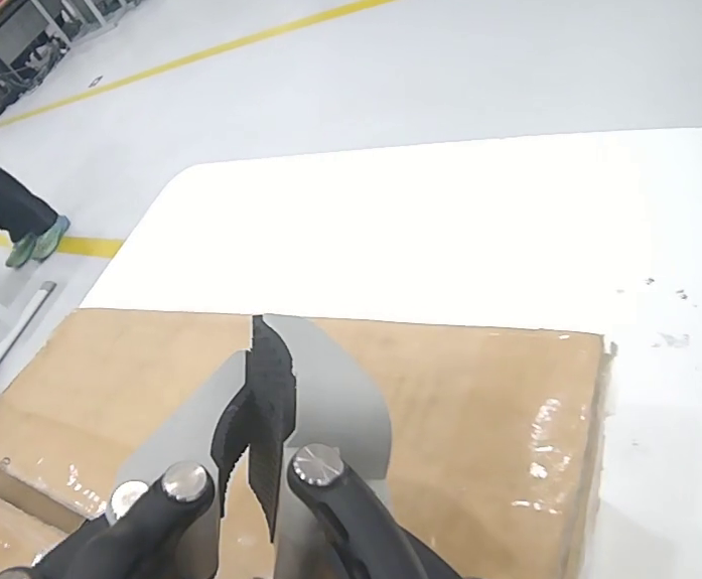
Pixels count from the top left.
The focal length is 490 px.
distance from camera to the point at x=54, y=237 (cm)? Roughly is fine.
Approximately 212cm.
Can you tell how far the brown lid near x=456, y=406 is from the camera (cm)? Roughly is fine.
Approximately 17cm.
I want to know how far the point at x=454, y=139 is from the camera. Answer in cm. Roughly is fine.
Approximately 152cm.
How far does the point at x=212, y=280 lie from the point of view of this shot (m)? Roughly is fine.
Approximately 0.53m.
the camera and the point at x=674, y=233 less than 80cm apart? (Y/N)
Y.
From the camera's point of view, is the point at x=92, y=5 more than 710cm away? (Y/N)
N.
